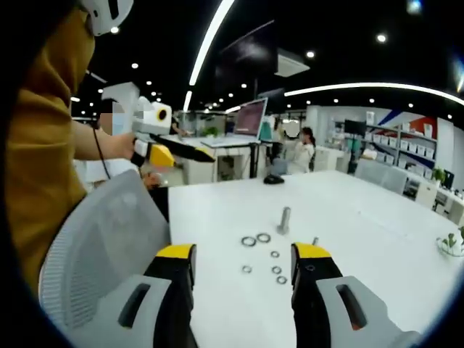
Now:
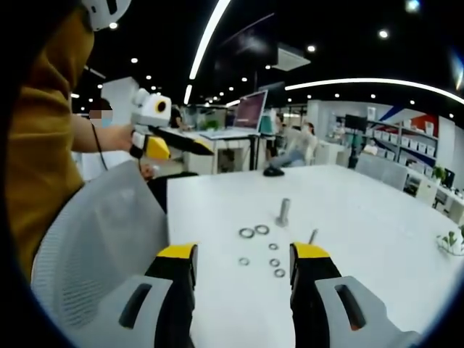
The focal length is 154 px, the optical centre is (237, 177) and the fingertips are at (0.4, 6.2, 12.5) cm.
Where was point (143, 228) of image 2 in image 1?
[146, 236]
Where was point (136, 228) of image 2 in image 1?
[139, 237]
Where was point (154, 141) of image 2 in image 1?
[157, 148]
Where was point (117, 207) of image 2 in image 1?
[120, 216]
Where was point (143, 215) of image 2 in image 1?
[145, 224]
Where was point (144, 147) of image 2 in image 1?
[147, 155]
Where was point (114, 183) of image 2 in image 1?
[117, 192]
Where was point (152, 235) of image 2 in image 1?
[155, 244]
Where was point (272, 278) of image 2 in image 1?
[274, 285]
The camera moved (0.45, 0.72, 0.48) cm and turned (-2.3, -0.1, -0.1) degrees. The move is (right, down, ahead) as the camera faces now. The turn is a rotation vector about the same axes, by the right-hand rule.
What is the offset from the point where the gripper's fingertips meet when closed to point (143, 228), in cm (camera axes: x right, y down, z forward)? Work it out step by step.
In image 1: (146, 236)
Lens distortion: too large to triangulate
Estimated depth ~ 26.0 cm
Right of the camera ~ -19.0 cm
Down from the camera ~ 10.4 cm
Offset = (right, down, depth) - fingertips = (-19.0, 10.4, 26.0) - (0.4, 6.2, 12.5) = (-19.4, 4.2, 13.5) cm
If I closed now, would that point be between the fingertips? no
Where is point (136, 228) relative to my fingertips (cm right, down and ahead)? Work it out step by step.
In image 1: (139, 237)
Lens distortion: too large to triangulate
Estimated depth ~ 23.5 cm
Right of the camera ~ -19.1 cm
Down from the camera ~ 9.8 cm
Offset = (right, down, depth) - fingertips = (-19.1, 9.8, 23.5) - (0.4, 6.2, 12.5) = (-19.5, 3.6, 11.0) cm
If I closed now, would that point be between the fingertips? no
